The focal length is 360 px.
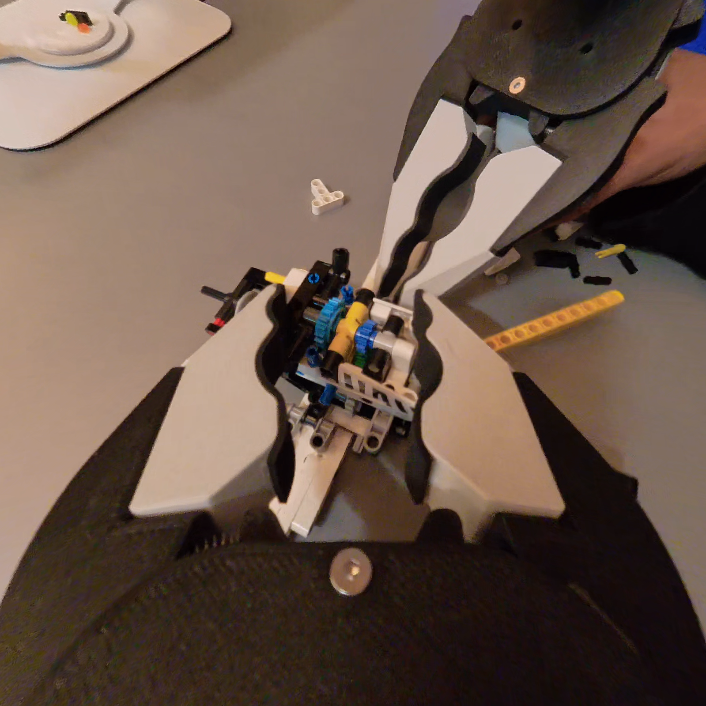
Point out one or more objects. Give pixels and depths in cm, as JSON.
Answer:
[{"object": "yellow perforated beam", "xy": [557, 320], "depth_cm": 19.9}, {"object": "grey table", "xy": [117, 235], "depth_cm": 21.9}, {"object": "brick-built gear assembly", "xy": [346, 336], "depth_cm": 14.1}]

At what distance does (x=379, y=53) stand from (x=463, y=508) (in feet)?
1.277

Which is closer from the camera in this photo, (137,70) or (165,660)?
(165,660)

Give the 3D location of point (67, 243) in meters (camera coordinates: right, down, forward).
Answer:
(-0.174, -0.068, 0.215)

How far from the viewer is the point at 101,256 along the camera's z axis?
213 millimetres

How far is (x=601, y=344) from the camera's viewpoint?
0.693 feet

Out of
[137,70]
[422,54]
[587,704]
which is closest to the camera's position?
[587,704]

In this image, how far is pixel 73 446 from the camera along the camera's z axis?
0.572ft

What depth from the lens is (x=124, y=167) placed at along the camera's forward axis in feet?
0.786

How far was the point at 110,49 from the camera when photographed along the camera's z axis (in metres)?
0.271

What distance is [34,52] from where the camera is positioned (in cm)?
26.4

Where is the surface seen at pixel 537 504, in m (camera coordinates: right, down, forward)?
(0.033, 0.026, 0.065)

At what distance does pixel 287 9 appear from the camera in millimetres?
325

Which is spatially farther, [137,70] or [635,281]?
[137,70]

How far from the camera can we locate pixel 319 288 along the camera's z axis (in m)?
0.150

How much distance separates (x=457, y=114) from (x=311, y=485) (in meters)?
0.179

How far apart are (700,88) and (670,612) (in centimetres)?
20.1

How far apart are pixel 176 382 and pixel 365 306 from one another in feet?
0.263
